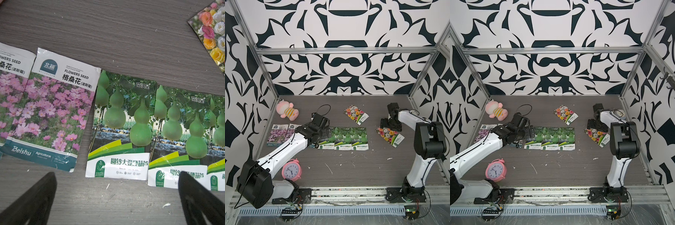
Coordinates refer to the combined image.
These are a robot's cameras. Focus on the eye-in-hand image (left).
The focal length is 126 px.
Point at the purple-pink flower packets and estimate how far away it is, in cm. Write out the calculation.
Location: (56, 109)
Edge pixels: (20, 100), (87, 118)
Size in pixels = √((87 − 20)² + (118 − 100)²) = 69 px
Real size ≈ 11.0 cm
Distance = focal length × real size ÷ size in pixels = 126 × 11.0 ÷ 69 = 20.1 cm
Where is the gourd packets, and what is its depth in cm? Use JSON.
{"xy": [122, 126], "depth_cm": 22.3}
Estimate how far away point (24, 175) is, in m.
0.194
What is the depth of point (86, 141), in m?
0.216
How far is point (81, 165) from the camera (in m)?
0.210
